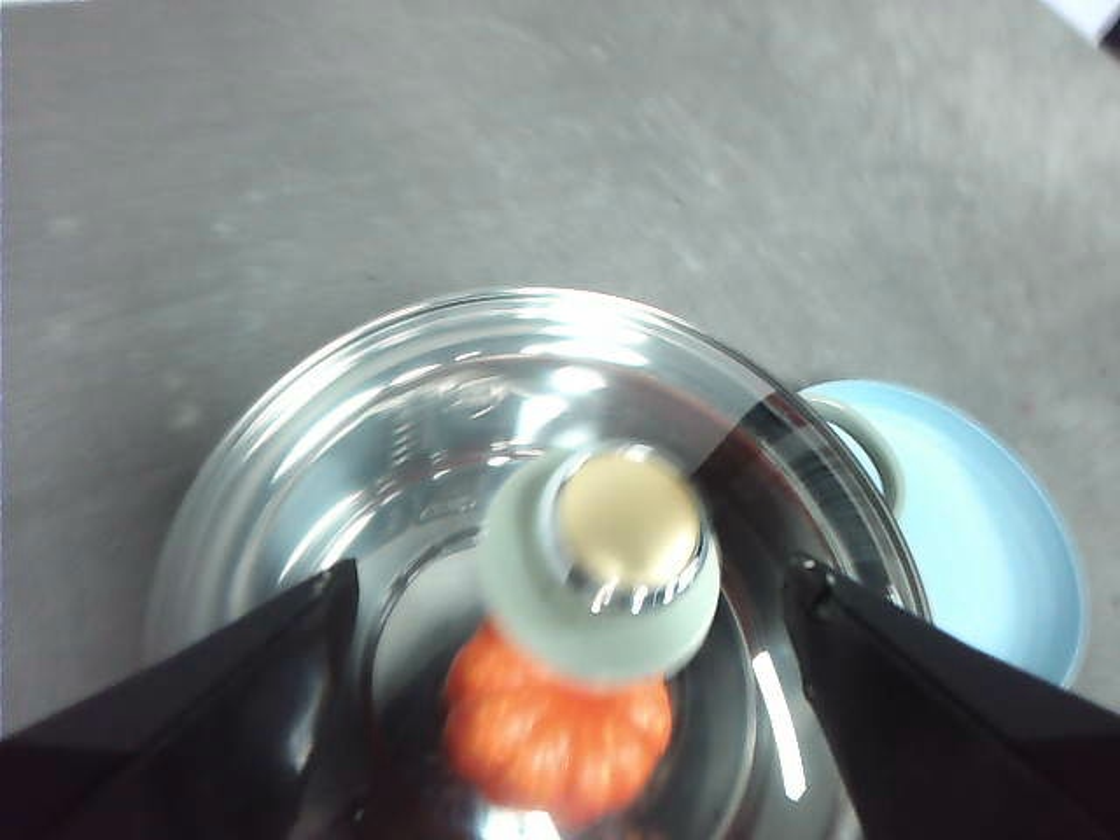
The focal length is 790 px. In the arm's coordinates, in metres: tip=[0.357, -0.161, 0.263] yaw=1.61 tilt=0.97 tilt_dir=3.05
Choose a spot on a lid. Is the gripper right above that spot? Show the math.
Lid: at (378, 454)
Going straight down, the gripper lands at: (485, 772)
Error right in the picture ≈ -0.049 m
Error up in the picture ≈ 0.109 m
Picture right, in the arm's axes = (cos(yaw), sin(yaw)) = (cos(1.61), sin(1.61)) = (-0.039, 0.999)
Picture up, in the arm's axes = (-sin(yaw), cos(yaw)) = (-0.999, -0.039)
Move = error right * picture right + error up * picture up = -0.049 * (-0.039, 0.999) + 0.109 * (-0.999, -0.039) = (-0.107, -0.053) m
Target = tip + move = (0.357, -0.161) + (-0.107, -0.053) = (0.250, -0.214) m
Length of the move = sqrt((-0.107)^2 + (-0.053)^2) = 0.119 m
Lined up (within 0.02 m)? 0.119 >= 0.02, so no
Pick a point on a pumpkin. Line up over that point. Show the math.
Pumpkin: at (543, 742)
Going straight down, the gripper lands at: (485, 772)
Error right in the picture ≈ 0.017 m
Error up in the picture ≈ 0.007 m
Picture right, in the arm's axes = (cos(yaw), sin(yaw)) = (cos(1.61), sin(1.61)) = (-0.039, 0.999)
Picture up, in the arm's axes = (-sin(yaw), cos(yaw)) = (-0.999, -0.039)
Move = error right * picture right + error up * picture up = 0.017 * (-0.039, 0.999) + 0.007 * (-0.999, -0.039) = (-0.008, 0.017) m
Target = tip + move = (0.357, -0.161) + (-0.008, 0.017) = (0.349, -0.144) m
Length of the move = sqrt((-0.008)^2 + 0.017^2) = 0.019 m
Lined up already (within 0.02 m)? 0.019 < 0.02, so yes
